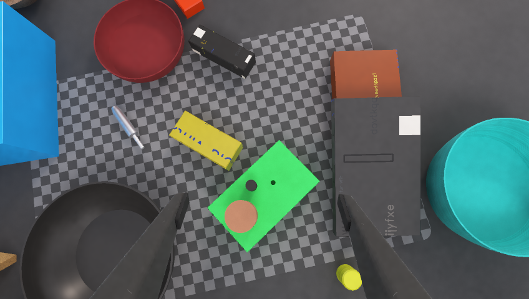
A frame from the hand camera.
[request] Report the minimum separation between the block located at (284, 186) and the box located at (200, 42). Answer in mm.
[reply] 82 mm
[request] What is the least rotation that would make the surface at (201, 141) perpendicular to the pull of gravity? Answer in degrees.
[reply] 0°
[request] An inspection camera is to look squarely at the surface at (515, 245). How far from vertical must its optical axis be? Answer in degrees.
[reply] 80°
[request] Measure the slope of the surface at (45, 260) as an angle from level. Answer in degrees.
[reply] 56°
